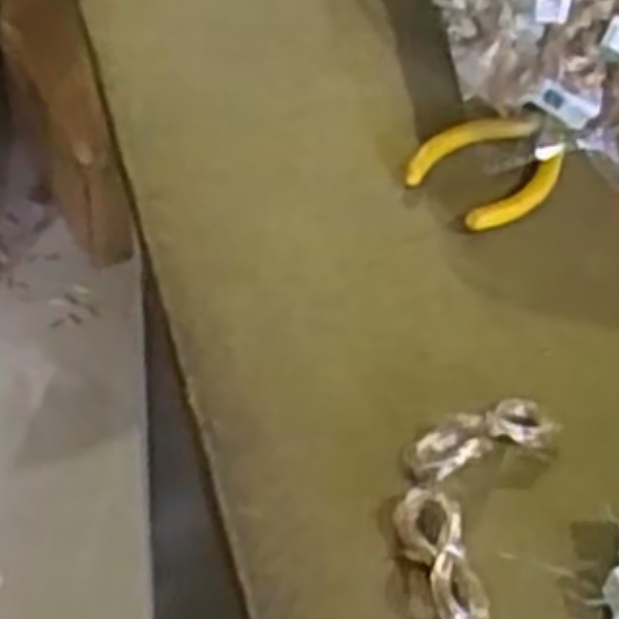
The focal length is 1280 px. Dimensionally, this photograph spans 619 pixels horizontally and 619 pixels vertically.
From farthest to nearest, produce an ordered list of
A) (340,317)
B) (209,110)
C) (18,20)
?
(18,20) > (209,110) > (340,317)

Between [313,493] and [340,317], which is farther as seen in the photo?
[340,317]

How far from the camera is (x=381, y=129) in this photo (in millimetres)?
525

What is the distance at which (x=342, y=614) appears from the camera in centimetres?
38.8

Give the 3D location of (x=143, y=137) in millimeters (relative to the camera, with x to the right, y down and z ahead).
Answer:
(-68, -70, 520)

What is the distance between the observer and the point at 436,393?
0.440 m

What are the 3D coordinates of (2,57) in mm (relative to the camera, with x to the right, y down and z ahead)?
(-347, -285, 1435)

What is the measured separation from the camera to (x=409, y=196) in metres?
0.503

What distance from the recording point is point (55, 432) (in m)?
1.265

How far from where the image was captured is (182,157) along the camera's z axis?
51.1cm

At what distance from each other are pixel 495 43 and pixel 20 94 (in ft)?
3.521

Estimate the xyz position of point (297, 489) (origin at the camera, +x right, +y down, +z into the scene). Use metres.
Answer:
(-0.004, 0.058, 0.414)

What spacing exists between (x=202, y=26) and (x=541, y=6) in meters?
0.158

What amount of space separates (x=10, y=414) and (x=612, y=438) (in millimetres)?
937

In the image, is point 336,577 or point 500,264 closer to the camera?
point 336,577

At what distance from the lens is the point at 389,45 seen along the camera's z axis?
1.875 ft

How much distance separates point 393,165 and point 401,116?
0.031 m

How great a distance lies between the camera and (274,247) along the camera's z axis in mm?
477

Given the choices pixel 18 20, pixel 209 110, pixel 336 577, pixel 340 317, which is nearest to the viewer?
pixel 336 577

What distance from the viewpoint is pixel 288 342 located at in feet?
1.472

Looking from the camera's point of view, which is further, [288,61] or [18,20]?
[18,20]

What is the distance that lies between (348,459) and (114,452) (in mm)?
853

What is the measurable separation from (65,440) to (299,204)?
81.8 centimetres
